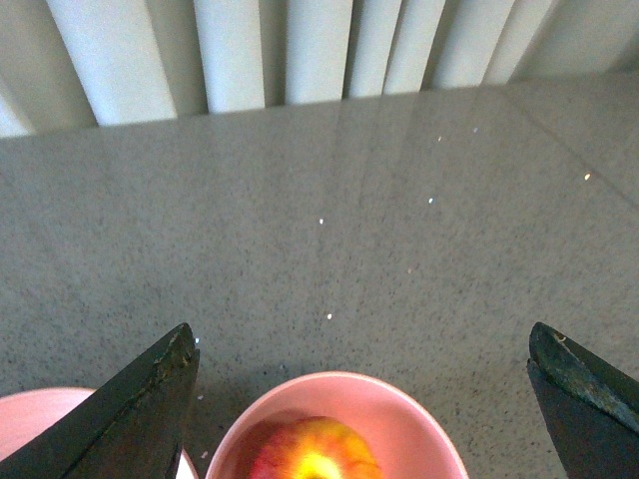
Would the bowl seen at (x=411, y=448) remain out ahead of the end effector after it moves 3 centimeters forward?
yes

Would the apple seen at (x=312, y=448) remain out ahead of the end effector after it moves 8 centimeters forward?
no

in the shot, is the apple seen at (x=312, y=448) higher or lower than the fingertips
lower

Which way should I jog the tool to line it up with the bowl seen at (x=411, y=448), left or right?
right

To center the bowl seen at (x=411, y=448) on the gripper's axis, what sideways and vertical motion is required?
right: 4.2 centimeters, down: 13.7 centimeters

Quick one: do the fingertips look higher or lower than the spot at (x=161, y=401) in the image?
higher

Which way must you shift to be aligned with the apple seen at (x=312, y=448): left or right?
left

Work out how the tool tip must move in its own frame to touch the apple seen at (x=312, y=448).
left: 1.2 centimeters, down: 11.2 centimeters, forward: 4.0 centimeters

